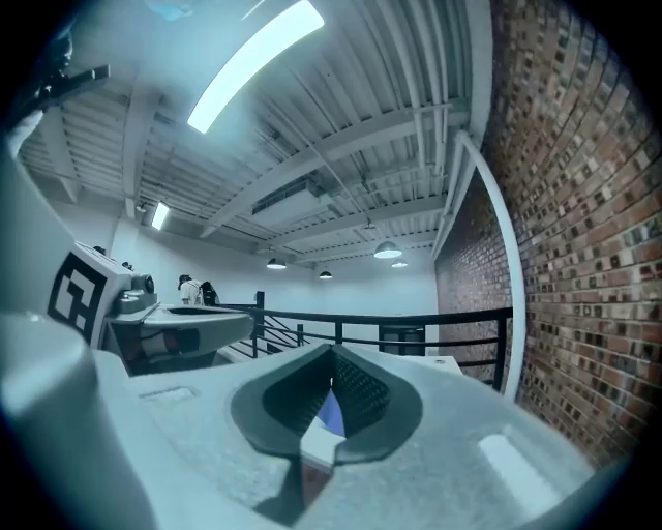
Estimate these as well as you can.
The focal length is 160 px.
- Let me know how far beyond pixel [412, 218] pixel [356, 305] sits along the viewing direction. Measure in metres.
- 2.82 meters
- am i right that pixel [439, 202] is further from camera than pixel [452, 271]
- No
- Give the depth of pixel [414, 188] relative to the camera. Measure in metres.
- 2.50 meters
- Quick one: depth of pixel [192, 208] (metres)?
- 2.76 meters
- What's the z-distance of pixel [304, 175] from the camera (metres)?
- 2.22 meters
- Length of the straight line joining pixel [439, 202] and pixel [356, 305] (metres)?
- 4.96 meters
